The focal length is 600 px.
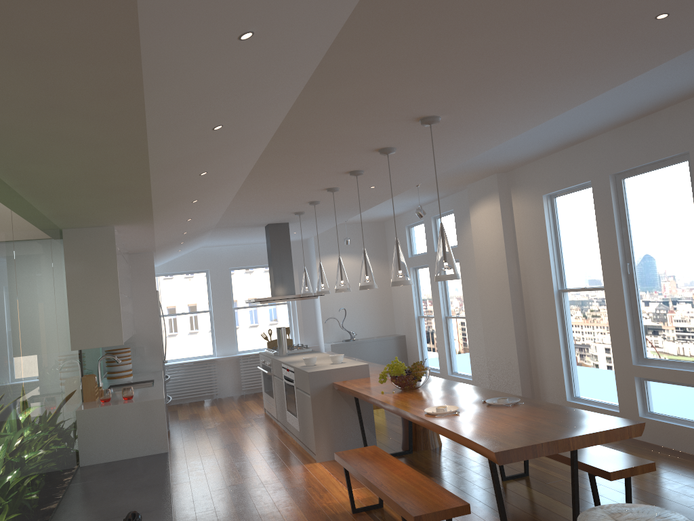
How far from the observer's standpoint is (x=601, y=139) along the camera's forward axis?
17.7 ft

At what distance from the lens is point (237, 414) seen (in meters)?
8.35

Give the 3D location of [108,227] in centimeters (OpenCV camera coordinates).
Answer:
(-196, -27, 495)

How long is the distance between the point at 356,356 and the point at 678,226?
5907 millimetres

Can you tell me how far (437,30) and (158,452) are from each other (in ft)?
13.2

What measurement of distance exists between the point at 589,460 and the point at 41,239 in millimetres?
3736

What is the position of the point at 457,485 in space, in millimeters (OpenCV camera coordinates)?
(831, 1694, 4533)

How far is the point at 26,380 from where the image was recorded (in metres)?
3.23

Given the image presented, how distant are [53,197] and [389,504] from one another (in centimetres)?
265

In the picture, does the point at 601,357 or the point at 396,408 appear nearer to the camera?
the point at 396,408

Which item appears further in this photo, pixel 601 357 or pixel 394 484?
pixel 601 357

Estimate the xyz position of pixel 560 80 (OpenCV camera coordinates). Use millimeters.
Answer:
(1131, -952, 3179)

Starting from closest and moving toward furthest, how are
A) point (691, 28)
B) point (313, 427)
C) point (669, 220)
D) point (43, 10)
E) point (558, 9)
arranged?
point (43, 10) → point (558, 9) → point (691, 28) → point (669, 220) → point (313, 427)

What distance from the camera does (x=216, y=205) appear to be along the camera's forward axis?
223 inches

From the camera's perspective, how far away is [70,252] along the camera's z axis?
191 inches

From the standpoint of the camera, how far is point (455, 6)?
221 centimetres

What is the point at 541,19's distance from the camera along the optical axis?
94.2 inches

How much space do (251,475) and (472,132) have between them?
3.48 meters

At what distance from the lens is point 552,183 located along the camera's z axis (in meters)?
6.09

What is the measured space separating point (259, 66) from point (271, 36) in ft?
0.87

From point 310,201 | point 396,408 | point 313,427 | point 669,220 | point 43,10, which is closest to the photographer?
point 43,10

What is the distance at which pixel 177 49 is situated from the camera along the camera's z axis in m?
1.82

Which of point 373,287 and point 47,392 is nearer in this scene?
point 47,392
